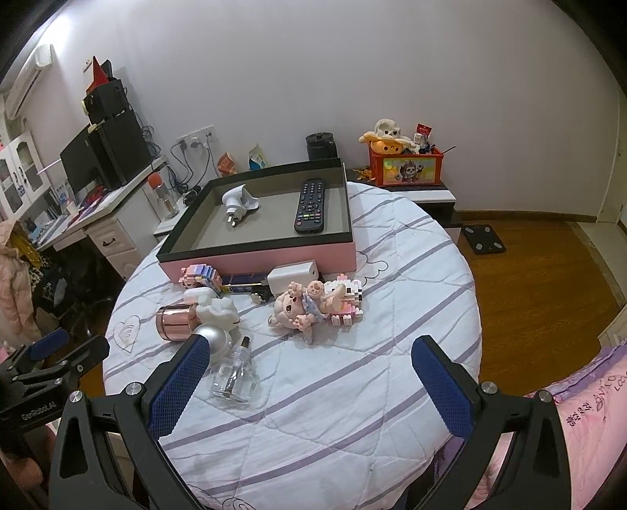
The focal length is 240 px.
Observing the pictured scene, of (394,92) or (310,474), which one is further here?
(394,92)

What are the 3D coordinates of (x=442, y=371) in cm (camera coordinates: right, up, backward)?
(5.1, -4.0, -7.7)

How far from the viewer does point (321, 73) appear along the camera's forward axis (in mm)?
852

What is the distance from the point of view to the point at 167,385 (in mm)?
68

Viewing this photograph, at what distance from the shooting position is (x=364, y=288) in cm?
27.8

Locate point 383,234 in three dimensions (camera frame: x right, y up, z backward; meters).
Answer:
(0.106, 0.050, -0.334)

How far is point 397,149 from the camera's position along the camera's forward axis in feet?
2.90

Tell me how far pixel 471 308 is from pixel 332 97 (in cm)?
111.8

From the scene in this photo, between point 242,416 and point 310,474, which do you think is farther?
point 242,416

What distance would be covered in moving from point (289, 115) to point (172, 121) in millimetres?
662

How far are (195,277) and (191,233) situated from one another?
151 millimetres

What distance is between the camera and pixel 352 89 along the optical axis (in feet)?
2.95

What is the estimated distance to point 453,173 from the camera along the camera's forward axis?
115.5cm

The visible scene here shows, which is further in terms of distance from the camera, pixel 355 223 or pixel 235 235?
pixel 235 235

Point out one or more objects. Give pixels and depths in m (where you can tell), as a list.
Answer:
- white charger (294, 276): 0.262 m
- black remote (311, 206): 0.383 m
- rose-gold jar (172, 321): 0.244 m
- red toy crate (405, 167): 0.943 m
- clear glass bottle (234, 376)
- white plug adapter (238, 202): 0.401 m

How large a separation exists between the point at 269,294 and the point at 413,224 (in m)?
0.23

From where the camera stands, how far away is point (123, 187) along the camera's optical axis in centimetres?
88.1

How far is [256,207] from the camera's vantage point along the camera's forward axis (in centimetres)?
43.3
